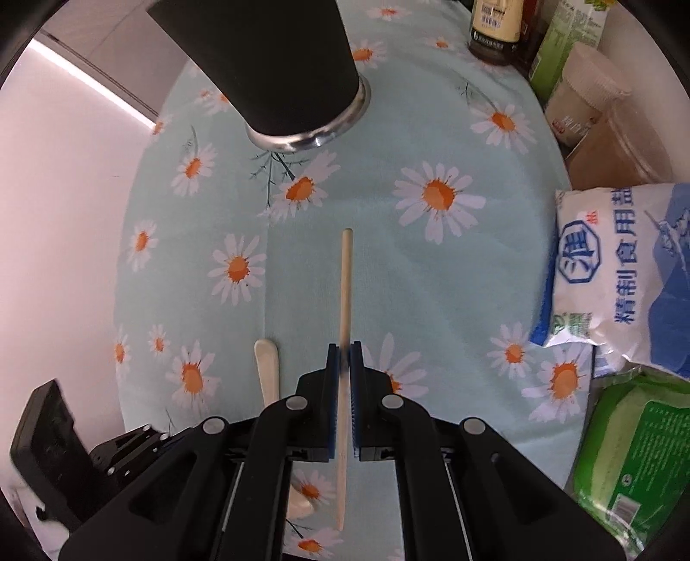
The direct distance between the surface at column 488, row 240 and the surface at column 525, row 307 works out to 2.0 inches.
From the lens, the surface at column 514, row 89 is about 6.1 inches away.
Between the surface at column 278, row 322 and the surface at column 488, row 240, the more distant from the lens is the surface at column 278, row 322.
Of the surface at column 277, row 427 and the surface at column 404, row 381, the one sitting further away is the surface at column 404, row 381.
Relative to the camera, the surface at column 525, row 307 sits at a depth of 5.6 inches.
Relative to the camera, the surface at column 425, row 437 sits at a depth of 2.5 inches.
